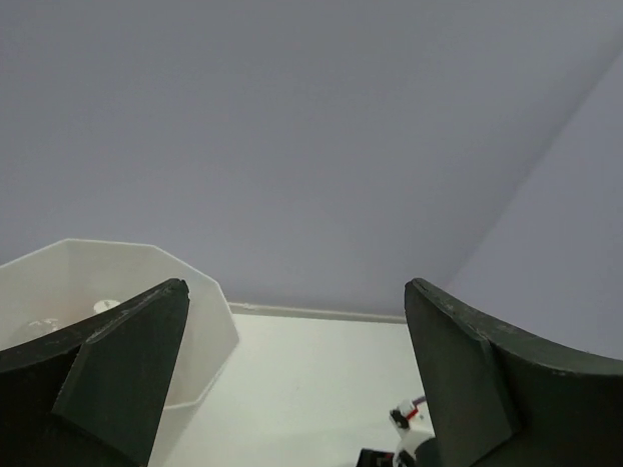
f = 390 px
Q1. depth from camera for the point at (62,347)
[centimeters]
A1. 8.1 cm

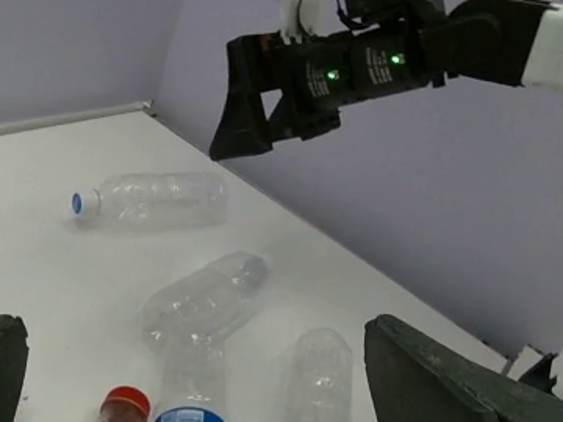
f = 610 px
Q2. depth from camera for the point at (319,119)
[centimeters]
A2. 57.3 cm

